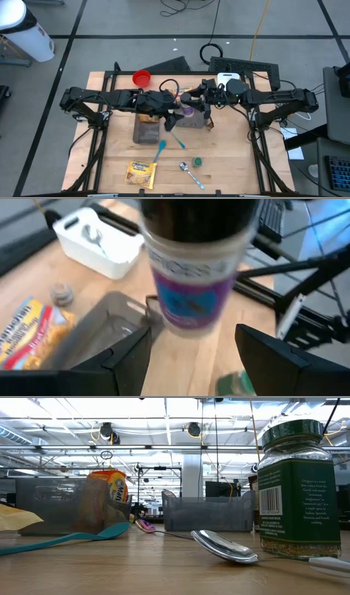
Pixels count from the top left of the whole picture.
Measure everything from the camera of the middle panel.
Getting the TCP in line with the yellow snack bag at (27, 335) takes 11 inches left and 4 inches down.
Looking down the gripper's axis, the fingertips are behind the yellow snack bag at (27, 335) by 7 inches.
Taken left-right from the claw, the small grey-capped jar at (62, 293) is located 10 inches left.
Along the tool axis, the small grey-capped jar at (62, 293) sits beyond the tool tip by 10 inches.
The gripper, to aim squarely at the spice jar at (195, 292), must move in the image up.
